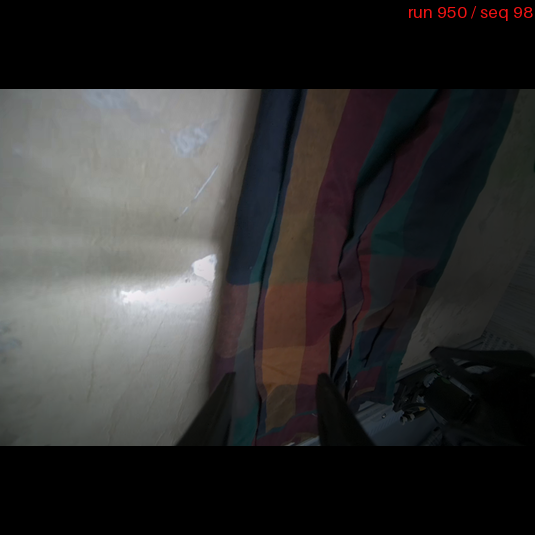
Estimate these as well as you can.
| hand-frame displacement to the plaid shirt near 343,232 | Right by 6 cm, then up by 4 cm, then forward by 10 cm. |
